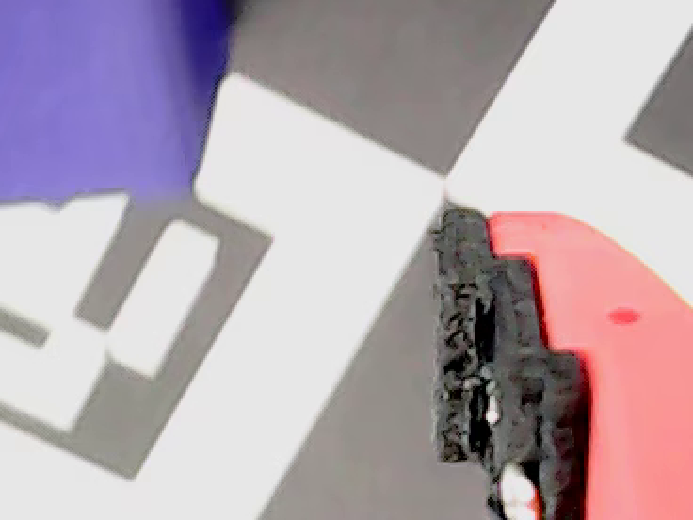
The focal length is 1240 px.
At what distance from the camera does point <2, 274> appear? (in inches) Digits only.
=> 5.8
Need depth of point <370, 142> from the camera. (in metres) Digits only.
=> 0.138
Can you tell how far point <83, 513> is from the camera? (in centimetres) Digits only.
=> 16.1
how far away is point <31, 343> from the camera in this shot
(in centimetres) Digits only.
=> 15.1
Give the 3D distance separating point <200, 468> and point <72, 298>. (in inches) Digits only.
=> 1.1
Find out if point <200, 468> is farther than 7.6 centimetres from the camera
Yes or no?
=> yes
